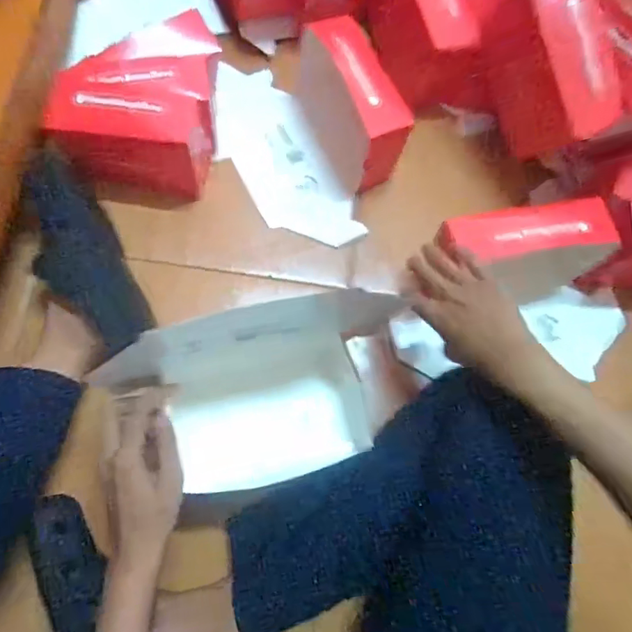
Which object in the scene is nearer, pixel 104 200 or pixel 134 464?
pixel 134 464

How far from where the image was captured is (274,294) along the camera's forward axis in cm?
63.9

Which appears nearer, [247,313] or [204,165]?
[247,313]

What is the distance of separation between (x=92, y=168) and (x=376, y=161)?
0.345 m

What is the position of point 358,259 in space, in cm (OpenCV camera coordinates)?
(5.1, -7.4, 68.5)

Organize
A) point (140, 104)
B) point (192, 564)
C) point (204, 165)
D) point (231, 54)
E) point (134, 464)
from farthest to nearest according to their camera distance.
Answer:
point (231, 54) > point (204, 165) > point (140, 104) > point (192, 564) > point (134, 464)

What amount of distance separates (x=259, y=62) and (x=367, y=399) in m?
0.497

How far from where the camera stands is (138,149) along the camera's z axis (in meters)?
0.583

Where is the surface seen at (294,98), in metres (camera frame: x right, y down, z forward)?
(-0.035, -0.303, 0.718)

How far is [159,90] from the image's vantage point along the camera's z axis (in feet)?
1.893

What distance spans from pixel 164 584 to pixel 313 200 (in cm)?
48.8

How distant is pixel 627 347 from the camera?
2.370ft

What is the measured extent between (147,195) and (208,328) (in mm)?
194

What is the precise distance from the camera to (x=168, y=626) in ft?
1.554

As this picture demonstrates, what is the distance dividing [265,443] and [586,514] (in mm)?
416

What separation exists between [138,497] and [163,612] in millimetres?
165

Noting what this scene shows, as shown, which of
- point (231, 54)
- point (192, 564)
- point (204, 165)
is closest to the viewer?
point (192, 564)

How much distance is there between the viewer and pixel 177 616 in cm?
48.2

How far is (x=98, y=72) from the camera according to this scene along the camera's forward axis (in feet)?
1.800

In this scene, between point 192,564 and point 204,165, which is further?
point 204,165

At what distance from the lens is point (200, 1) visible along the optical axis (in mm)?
691

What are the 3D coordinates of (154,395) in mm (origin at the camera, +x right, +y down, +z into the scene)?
(-151, 73, 457)

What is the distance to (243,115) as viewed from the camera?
716mm
